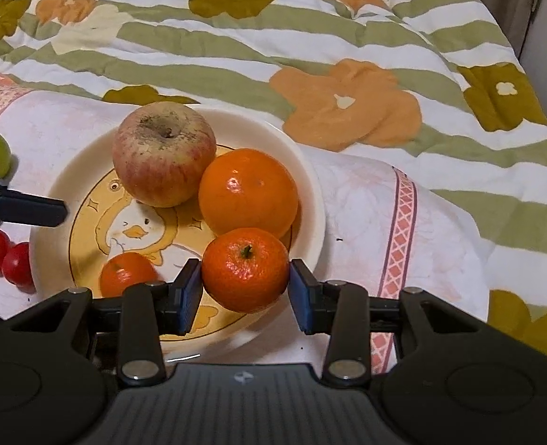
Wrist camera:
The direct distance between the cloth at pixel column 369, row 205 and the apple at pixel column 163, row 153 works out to 149 millimetres.
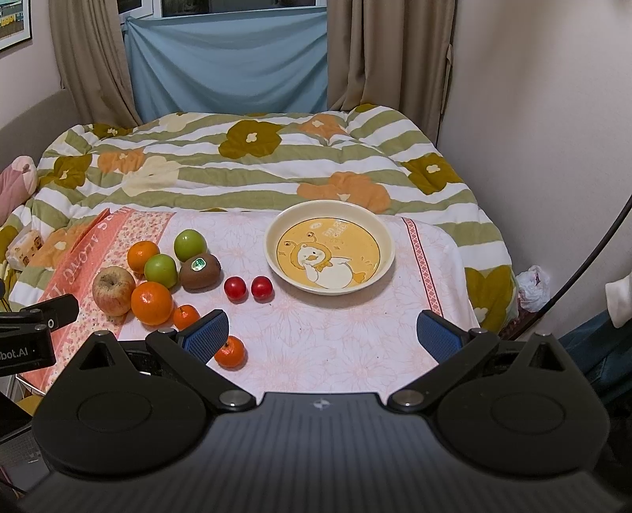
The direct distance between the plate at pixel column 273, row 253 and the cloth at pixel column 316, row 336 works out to 147 millimetres.
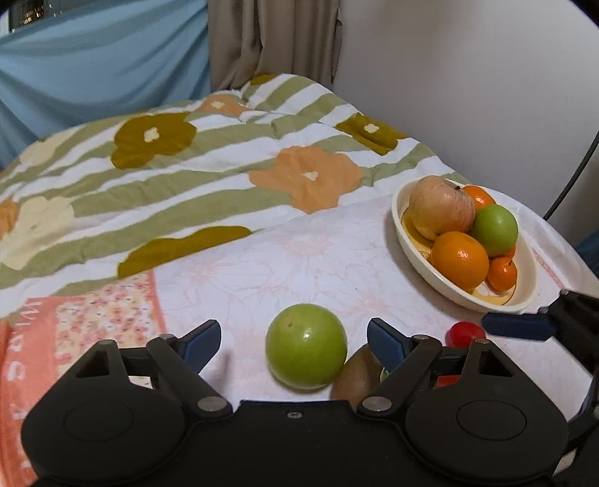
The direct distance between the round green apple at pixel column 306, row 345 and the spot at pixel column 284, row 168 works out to 576 millimetres.
